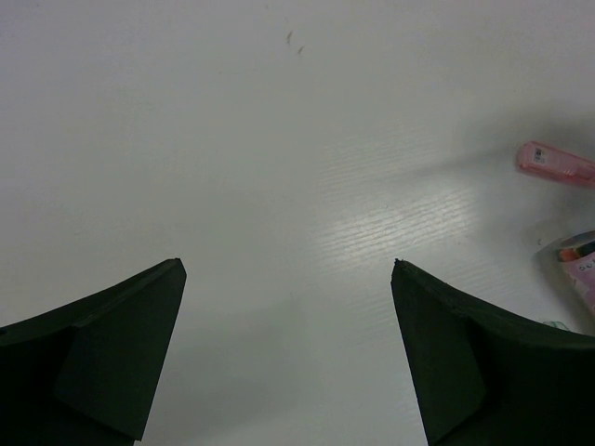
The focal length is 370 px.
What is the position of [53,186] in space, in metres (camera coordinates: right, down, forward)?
(-0.211, -0.032, 0.307)

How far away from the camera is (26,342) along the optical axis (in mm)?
67

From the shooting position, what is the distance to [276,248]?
309 mm

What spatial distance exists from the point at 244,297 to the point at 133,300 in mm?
198

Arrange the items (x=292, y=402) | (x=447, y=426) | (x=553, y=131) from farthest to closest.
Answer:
(x=553, y=131) > (x=292, y=402) > (x=447, y=426)

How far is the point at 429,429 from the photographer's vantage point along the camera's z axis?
107mm

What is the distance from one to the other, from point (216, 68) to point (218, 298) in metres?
0.207

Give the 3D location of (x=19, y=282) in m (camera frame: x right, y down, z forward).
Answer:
(-0.228, 0.047, 0.293)

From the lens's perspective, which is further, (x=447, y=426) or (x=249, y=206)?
(x=249, y=206)

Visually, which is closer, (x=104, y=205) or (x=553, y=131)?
(x=104, y=205)

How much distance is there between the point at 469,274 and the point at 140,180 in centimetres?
29.5

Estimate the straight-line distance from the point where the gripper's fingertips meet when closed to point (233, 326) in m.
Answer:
0.168

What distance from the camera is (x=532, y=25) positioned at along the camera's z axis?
0.359m

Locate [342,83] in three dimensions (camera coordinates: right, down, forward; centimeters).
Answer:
(3.9, -13.0, 33.7)

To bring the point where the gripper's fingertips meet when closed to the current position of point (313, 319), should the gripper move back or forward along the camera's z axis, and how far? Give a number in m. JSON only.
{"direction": "forward", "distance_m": 0.152}

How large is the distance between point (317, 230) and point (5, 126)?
0.285 m

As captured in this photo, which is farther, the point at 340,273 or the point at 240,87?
the point at 240,87

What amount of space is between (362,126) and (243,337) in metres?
0.211

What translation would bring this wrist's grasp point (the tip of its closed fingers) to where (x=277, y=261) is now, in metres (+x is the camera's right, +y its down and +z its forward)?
(-0.013, 0.013, 0.158)

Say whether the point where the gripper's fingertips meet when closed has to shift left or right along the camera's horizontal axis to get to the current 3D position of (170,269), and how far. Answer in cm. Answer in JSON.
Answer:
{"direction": "left", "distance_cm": 4.2}

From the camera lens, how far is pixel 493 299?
31.2 centimetres

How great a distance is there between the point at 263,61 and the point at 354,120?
0.331ft

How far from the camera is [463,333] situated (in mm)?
84

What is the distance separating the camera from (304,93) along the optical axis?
13.13 inches

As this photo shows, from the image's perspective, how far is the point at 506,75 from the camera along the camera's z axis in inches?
13.70

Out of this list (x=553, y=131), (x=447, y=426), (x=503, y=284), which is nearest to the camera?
(x=447, y=426)

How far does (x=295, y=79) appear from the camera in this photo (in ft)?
1.100
